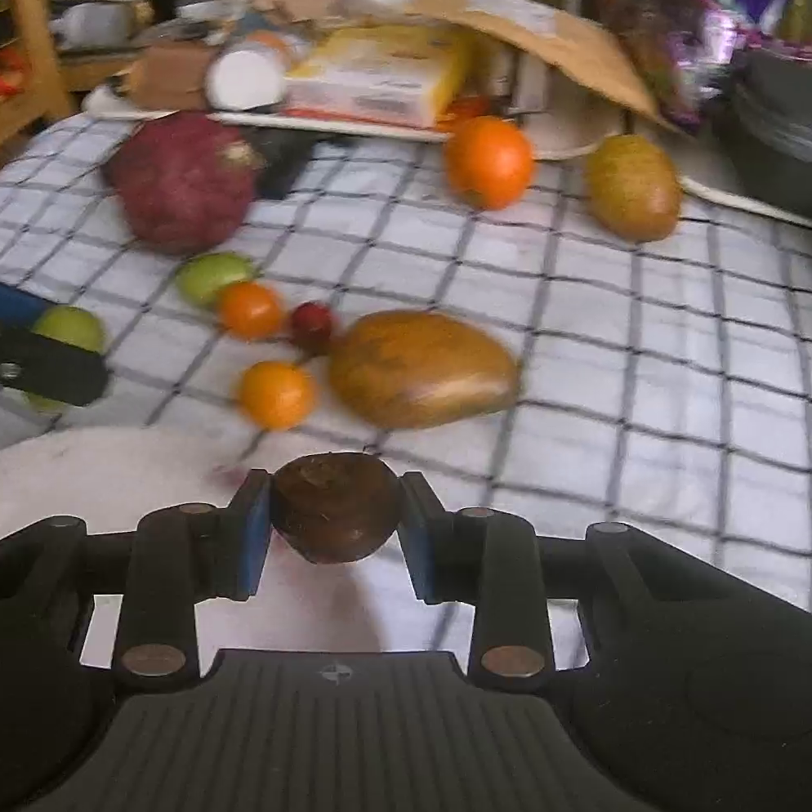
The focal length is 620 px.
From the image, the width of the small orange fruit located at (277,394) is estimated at 1.2 inches.
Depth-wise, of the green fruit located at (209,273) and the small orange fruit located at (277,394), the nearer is the small orange fruit.
